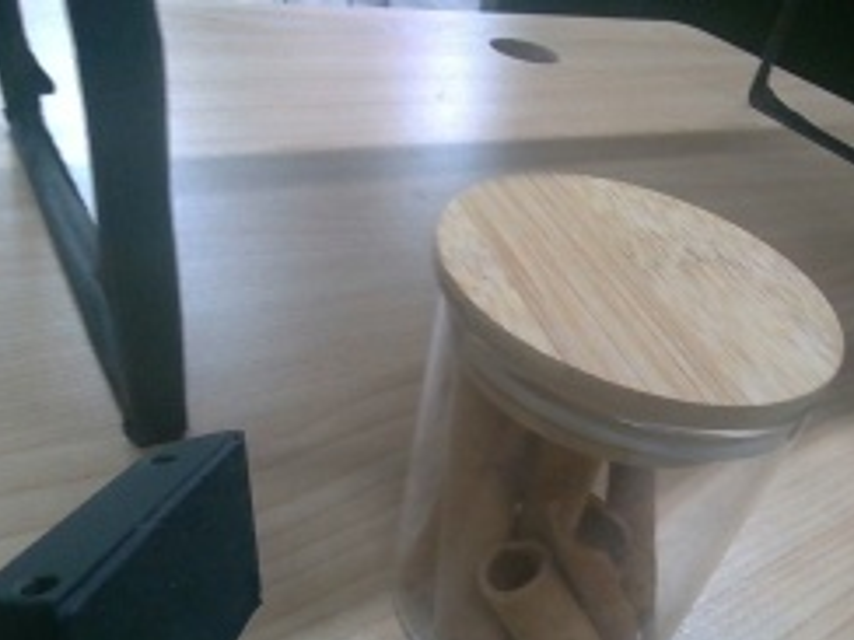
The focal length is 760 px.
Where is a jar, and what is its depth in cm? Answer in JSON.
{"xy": [638, 344], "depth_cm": 10.6}
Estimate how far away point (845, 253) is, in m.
0.361
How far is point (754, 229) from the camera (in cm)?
36.0
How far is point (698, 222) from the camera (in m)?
0.140
